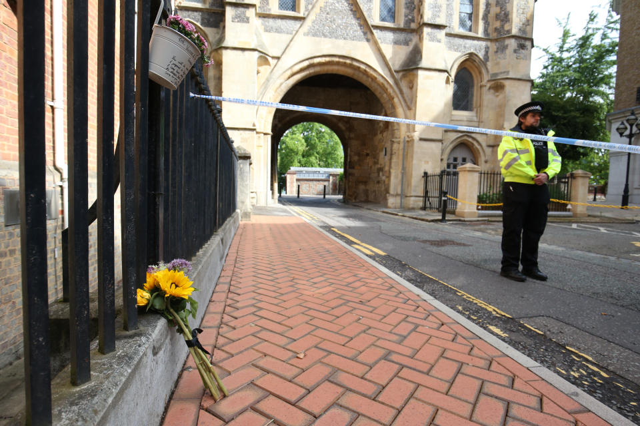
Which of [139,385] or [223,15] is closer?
[139,385]

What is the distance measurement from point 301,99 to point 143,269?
21.5 m

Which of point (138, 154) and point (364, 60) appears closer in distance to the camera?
point (138, 154)

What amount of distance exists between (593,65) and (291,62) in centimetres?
2411

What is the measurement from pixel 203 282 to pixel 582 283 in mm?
4003

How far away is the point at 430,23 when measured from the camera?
15.8 m

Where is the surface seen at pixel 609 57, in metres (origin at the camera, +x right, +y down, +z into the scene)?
(20.98, -11.30, 25.86)

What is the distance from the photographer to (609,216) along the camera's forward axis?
1248cm

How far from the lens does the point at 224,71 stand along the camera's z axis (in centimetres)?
1412

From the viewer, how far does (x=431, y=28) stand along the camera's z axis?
52.3ft

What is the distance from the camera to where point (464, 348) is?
7.44 feet

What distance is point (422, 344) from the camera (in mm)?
2299

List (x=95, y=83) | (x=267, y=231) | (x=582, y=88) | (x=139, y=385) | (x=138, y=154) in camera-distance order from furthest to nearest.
1. (x=582, y=88)
2. (x=267, y=231)
3. (x=95, y=83)
4. (x=138, y=154)
5. (x=139, y=385)

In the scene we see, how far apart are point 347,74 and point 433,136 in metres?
4.85

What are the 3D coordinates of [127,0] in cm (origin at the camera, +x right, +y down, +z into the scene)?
(-70, -78, 130)

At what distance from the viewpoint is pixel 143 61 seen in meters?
1.51

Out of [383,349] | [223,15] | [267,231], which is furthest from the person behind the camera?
[223,15]

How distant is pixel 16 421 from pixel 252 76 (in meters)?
14.8

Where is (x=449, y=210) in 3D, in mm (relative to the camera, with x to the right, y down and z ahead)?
(5047, -117, 13938)

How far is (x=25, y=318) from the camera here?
0.84m

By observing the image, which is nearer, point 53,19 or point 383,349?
point 383,349

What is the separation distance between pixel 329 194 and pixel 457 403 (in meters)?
43.8

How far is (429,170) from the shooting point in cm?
1634
